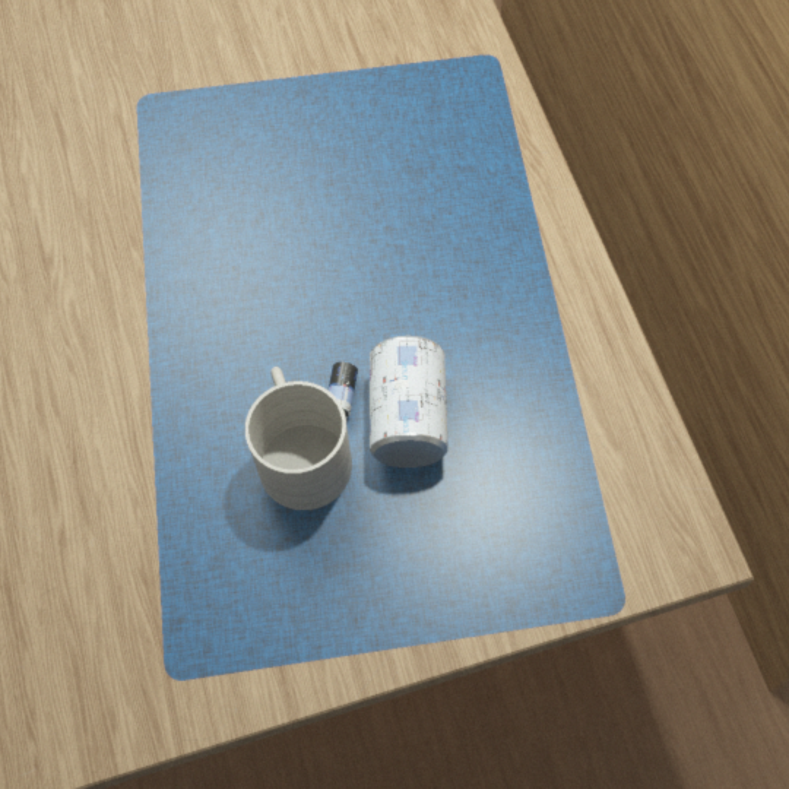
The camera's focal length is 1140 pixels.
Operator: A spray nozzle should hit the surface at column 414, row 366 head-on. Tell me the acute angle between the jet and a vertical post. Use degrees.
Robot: 11
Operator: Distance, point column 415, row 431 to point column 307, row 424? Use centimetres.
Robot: 13.3
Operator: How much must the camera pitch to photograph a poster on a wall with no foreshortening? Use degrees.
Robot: 64
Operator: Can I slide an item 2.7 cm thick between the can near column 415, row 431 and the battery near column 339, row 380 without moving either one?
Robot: no
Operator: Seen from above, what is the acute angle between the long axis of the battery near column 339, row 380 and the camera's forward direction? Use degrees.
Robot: 12
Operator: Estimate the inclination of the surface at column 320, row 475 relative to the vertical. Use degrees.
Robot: 0
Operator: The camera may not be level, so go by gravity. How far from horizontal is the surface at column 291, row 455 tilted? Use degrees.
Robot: 0
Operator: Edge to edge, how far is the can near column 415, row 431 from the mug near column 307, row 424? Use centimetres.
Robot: 1.9
